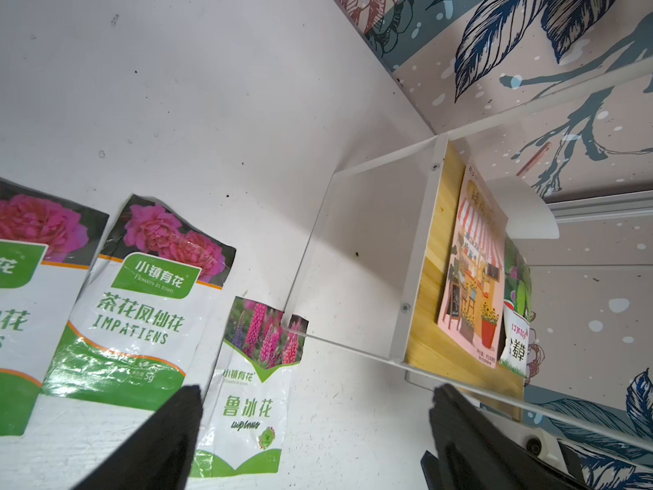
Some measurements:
Question: What left-right and up-down translation of the end effector aligns it with the seed bag seen at (12, 239), leaving depth alone? No need to be exact. Answer in a sentence.
Answer: Jog 20 cm to the left and 1 cm up.

Question: how much further does the gripper need to advance to be level with the seed bag seen at (12, 239)
No need to be exact. Tell me briefly.
Answer: Around 10 cm forward.

